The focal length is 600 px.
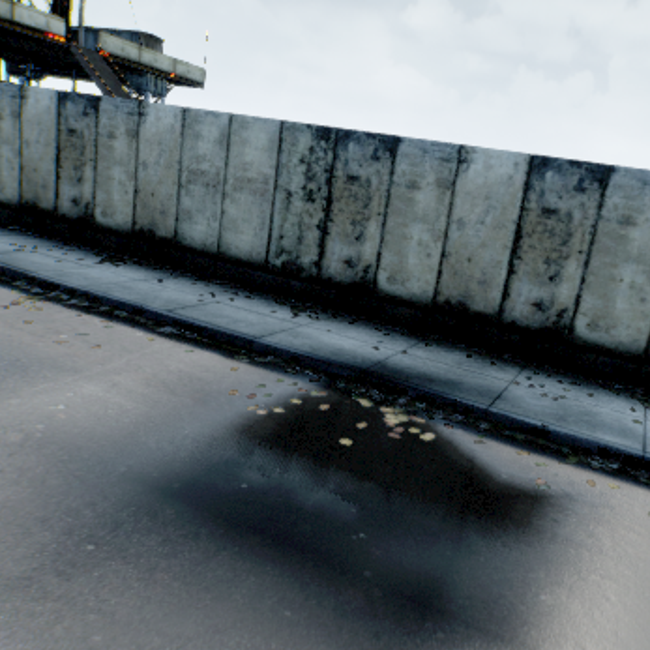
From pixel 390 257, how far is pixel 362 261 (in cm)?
59

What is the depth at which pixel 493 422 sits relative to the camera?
7523 mm

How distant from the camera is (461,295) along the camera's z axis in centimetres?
1057

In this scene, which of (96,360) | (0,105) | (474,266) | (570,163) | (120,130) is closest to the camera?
(96,360)

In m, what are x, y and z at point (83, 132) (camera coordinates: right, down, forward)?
(-5.42, -4.40, 14.43)

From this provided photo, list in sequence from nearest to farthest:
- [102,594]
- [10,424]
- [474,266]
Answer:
[102,594]
[10,424]
[474,266]

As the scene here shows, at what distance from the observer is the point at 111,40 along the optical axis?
95.4 ft

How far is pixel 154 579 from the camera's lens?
13.5 ft

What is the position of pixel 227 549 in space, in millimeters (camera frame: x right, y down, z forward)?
(-698, 1666, 4517)

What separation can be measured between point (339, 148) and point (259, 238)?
99.4 inches

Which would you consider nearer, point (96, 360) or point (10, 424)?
point (10, 424)

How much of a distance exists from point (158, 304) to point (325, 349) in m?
3.18

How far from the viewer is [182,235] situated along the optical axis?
1348 cm

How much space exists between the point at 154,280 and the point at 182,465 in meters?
7.37

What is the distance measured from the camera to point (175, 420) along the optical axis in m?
6.60

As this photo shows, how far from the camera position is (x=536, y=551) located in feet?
16.0

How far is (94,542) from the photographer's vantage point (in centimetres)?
446

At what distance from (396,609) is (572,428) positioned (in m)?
4.22

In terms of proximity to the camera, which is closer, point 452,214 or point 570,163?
point 570,163

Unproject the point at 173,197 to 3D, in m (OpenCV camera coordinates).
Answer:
(-3.21, -2.75, 13.44)

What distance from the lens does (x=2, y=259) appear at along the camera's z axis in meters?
12.3

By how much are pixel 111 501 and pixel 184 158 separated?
9609mm

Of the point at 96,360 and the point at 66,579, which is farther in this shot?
the point at 96,360
